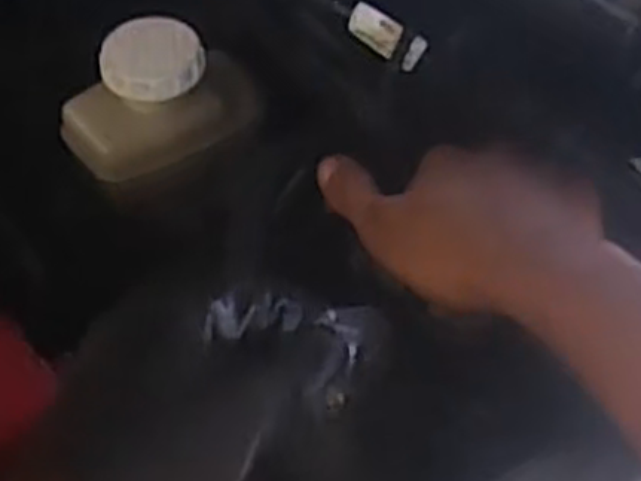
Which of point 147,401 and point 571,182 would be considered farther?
point 571,182

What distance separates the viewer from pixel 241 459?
388 millimetres

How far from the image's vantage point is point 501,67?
23.34 inches

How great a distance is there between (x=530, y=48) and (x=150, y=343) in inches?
10.96

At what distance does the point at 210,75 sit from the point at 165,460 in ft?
1.118

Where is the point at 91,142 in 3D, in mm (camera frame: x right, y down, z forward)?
(-129, -56, 639)

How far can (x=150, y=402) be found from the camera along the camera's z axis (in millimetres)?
384

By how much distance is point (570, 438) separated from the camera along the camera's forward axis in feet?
1.524

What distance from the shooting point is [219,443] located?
385 millimetres

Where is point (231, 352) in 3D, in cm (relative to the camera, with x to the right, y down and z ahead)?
(-3.2, 4.0, 40.8)

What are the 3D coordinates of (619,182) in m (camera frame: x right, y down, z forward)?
(0.150, -0.029, 0.554)

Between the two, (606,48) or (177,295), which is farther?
(606,48)

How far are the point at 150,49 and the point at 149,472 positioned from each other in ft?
1.037

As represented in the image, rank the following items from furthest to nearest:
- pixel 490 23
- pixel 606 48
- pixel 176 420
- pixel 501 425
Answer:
pixel 490 23 > pixel 606 48 > pixel 501 425 > pixel 176 420

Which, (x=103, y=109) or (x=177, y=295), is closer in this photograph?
(x=177, y=295)

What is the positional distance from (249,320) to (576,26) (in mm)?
239

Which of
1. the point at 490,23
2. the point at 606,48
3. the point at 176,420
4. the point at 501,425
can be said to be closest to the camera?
the point at 176,420

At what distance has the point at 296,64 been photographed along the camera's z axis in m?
0.665

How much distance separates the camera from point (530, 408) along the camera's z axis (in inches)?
18.79

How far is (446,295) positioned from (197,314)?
127mm

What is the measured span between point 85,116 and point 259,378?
29.0cm

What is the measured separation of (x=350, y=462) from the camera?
1.640 feet

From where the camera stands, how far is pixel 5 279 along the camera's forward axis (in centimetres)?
56.4
